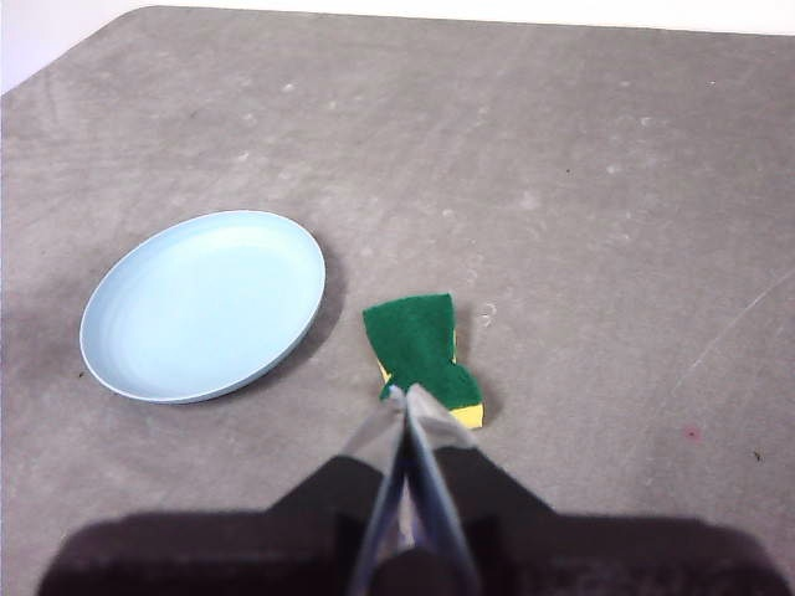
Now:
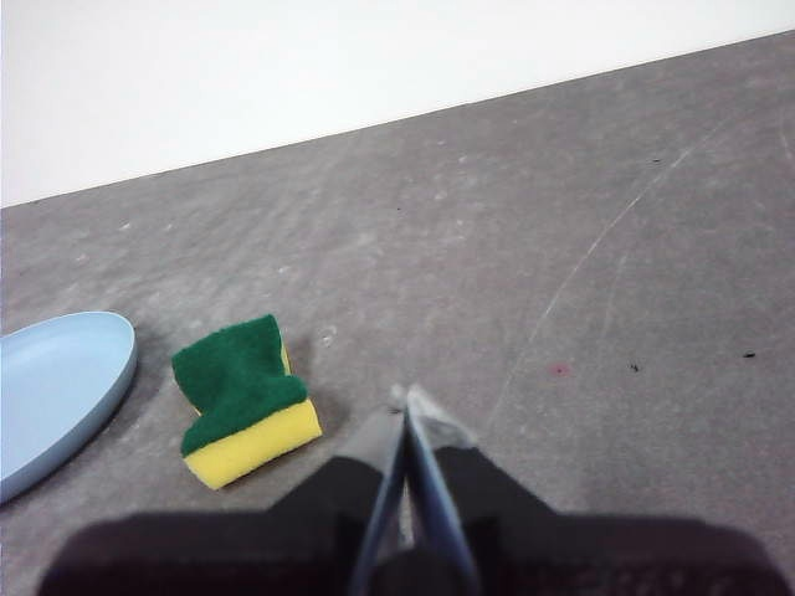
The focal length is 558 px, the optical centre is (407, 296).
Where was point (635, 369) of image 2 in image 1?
[757, 457]
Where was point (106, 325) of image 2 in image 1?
[292, 235]
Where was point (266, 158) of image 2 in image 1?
[430, 33]
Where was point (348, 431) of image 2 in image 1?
[501, 424]
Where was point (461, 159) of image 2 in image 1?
[643, 120]
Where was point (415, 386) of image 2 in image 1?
[562, 401]
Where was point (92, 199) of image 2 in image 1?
[248, 29]
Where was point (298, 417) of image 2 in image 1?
[471, 414]
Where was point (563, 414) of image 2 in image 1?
[685, 478]
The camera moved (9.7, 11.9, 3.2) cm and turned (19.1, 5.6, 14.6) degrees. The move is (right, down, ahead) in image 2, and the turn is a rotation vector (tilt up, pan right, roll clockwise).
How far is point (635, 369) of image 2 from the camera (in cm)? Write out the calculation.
In image 1: (757, 457)
Lens distortion: small
Corrected for the turn = (757, 457) rotated by (-19.1, -5.6, -14.6) degrees = (781, 567)
Parallax in y = 567 - 369 = 198 px
Pixels from centre = 567 - 296 = 271 px
Depth = (focal length × move down - pixels from centre × move ahead) / parallax = (558 × 11.9 - 271 × 3.2) / 198 = (6640.2 - 867.2) / 198 = 5773 / 198 = 29.2 cm
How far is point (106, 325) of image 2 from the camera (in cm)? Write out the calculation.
In image 1: (292, 235)
Lens distortion: small
Corrected for the turn = (292, 235) rotated by (-19.1, -5.6, -14.6) degrees = (242, 463)
Parallax in y = 463 - 325 = 138 px
Pixels from centre = 463 - 296 = 167 px
Depth = (focal length × move down - pixels from centre × move ahead) / parallax = (558 × 11.9 - 167 × 3.2) / 138 = (6640.2 - 534.4) / 138 = 6105.8 / 138 = 44.2 cm
